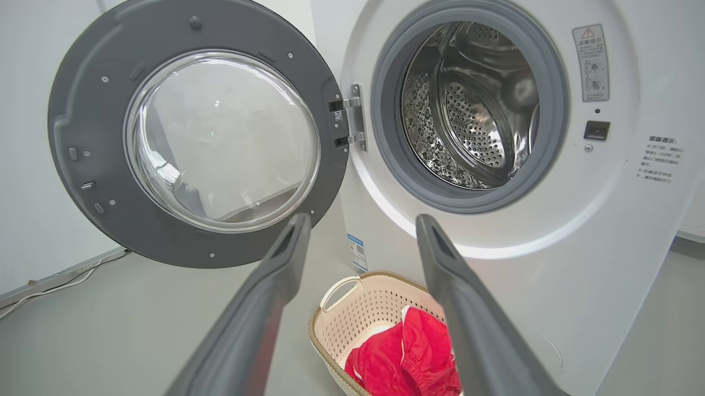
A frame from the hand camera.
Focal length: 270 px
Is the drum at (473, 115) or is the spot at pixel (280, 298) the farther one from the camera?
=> the drum at (473, 115)
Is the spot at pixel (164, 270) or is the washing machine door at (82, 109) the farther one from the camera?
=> the spot at pixel (164, 270)
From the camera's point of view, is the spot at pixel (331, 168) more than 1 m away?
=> No.
